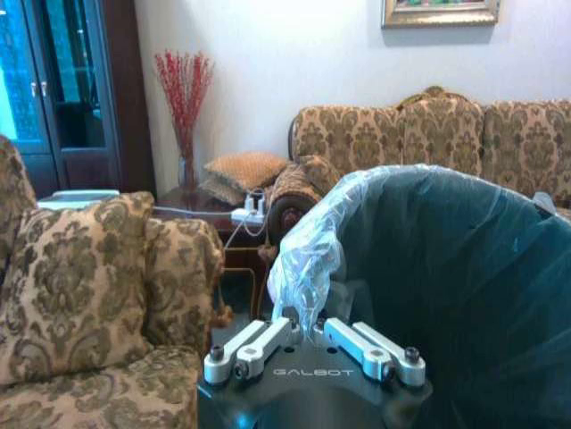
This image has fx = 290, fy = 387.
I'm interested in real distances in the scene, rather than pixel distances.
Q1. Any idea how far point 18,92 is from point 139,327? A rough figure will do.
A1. 76 in

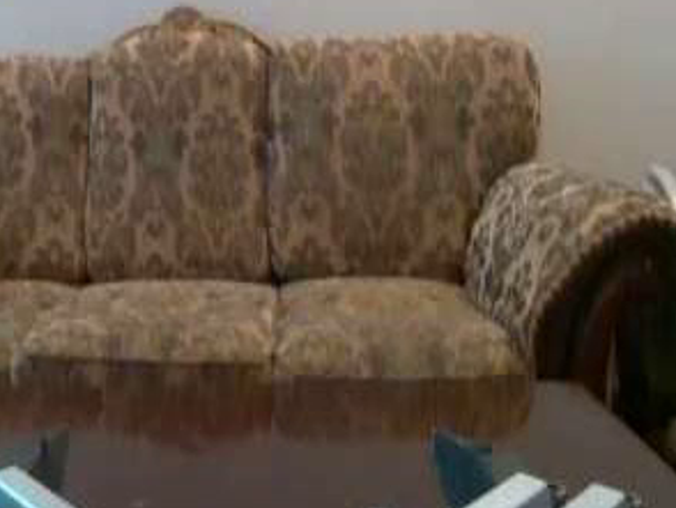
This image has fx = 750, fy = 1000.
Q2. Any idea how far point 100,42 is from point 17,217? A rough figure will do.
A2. 22 in

